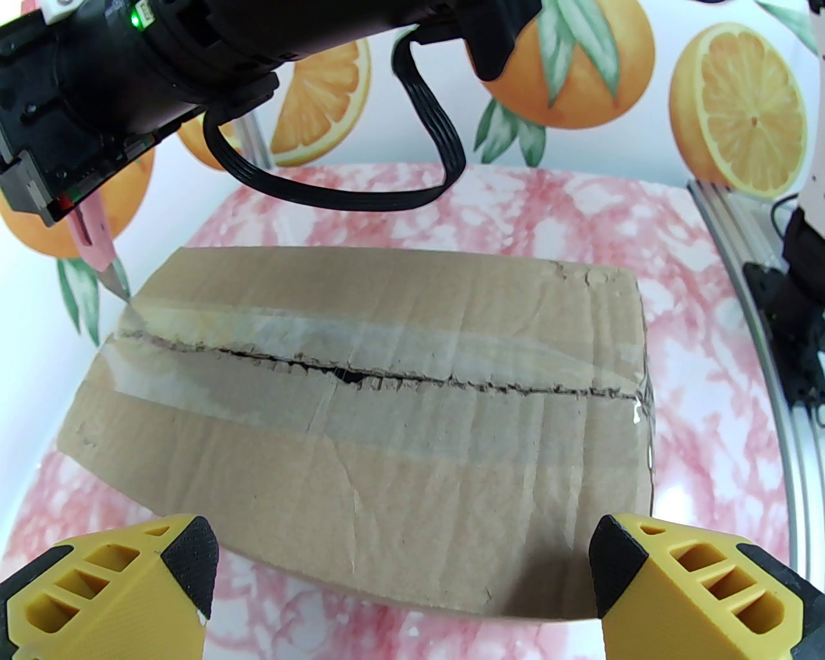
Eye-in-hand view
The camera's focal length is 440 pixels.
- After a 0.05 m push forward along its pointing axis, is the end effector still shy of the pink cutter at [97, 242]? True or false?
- true
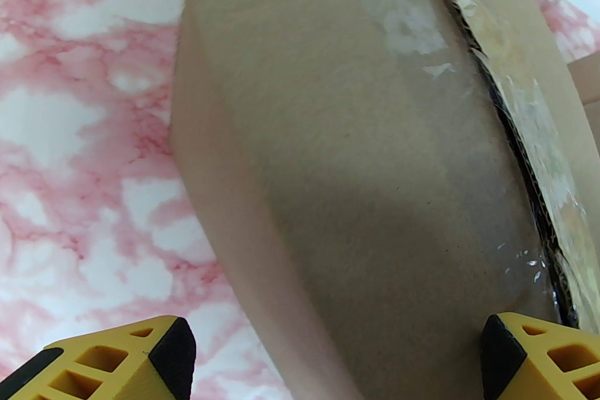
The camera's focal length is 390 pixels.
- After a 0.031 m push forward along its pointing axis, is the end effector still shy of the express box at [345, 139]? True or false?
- false
